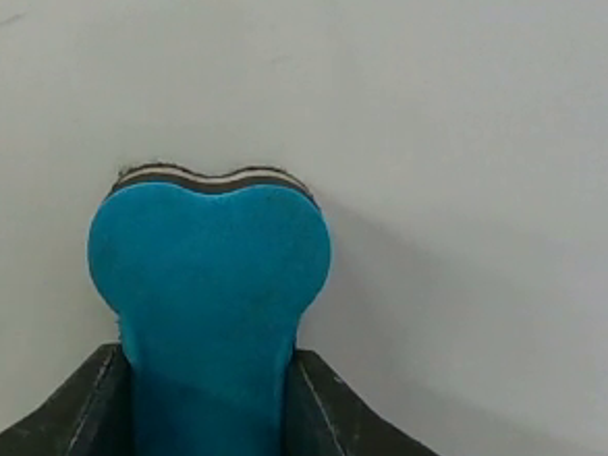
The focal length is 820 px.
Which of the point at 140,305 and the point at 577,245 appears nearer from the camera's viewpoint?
the point at 140,305

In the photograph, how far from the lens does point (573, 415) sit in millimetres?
161

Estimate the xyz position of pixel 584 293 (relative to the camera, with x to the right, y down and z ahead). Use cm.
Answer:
(5.1, 1.2, 15.7)

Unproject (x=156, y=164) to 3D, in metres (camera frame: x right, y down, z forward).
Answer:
(-0.026, -0.011, 0.141)

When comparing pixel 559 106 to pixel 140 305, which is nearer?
pixel 140 305

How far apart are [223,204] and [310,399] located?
0.034 metres

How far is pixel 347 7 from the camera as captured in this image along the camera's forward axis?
0.466 ft

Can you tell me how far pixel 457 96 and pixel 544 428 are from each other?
6.5 cm

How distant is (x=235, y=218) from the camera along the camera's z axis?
12.9cm

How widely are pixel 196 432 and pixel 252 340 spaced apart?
0.019m

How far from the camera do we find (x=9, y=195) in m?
0.139

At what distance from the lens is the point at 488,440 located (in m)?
0.159

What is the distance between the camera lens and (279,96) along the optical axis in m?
0.143

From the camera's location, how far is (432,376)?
0.509ft

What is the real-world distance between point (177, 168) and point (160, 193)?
0.47 inches

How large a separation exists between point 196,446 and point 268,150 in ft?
0.172

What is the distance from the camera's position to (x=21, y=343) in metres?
0.145

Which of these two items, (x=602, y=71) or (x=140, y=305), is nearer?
(x=140, y=305)

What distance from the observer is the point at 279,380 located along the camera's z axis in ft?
0.443

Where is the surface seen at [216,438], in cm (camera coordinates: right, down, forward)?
(-1.5, 3.6, 13.6)
